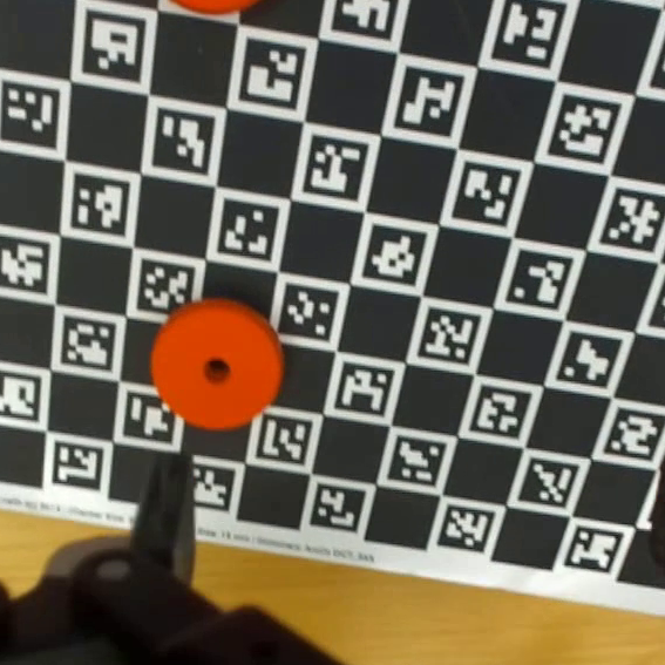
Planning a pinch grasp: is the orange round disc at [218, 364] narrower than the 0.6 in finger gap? no
